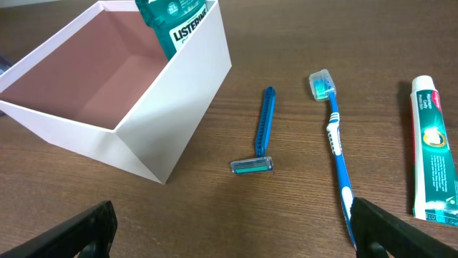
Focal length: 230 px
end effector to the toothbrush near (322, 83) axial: 18.6 centimeters
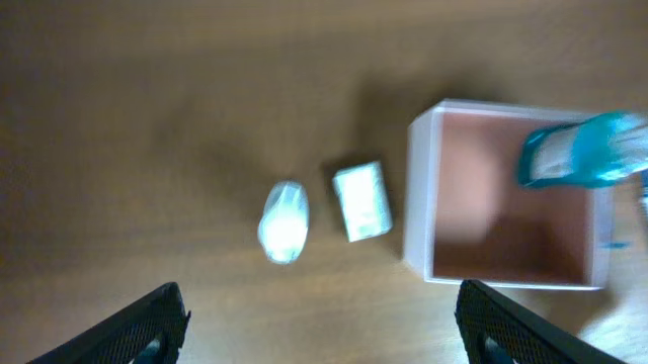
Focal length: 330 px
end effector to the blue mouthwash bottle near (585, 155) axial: 23.3 centimeters
